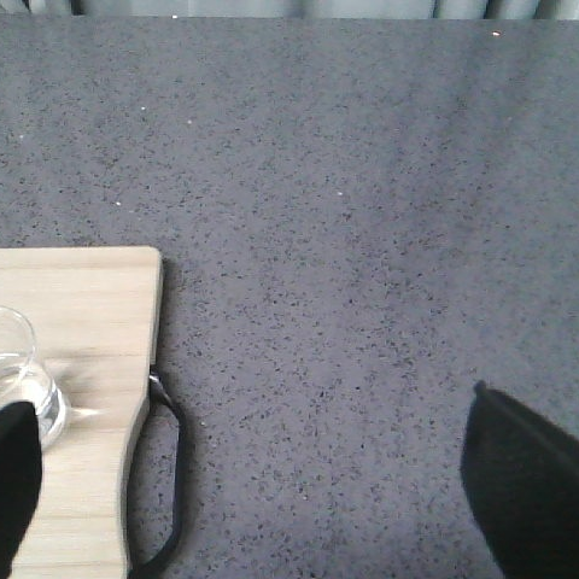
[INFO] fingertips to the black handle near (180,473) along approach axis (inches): 5.2
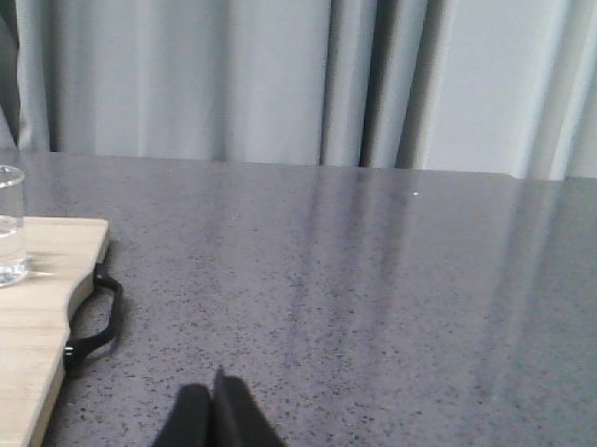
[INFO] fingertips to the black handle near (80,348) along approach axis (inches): 6.4
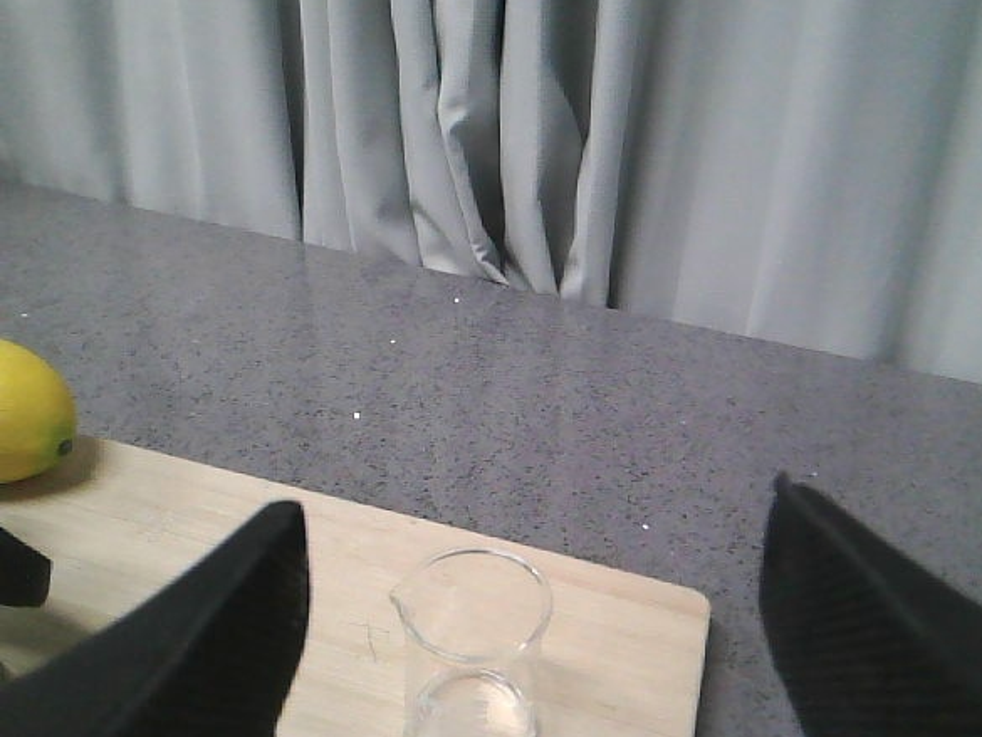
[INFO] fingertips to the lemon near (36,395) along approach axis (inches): 9.4
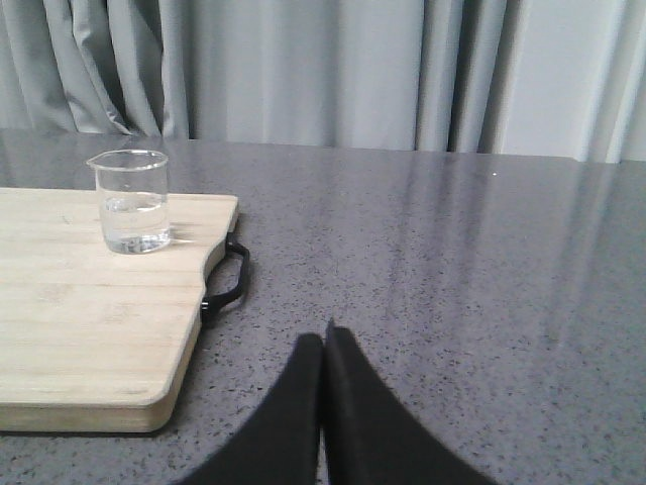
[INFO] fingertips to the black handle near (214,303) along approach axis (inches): 6.4
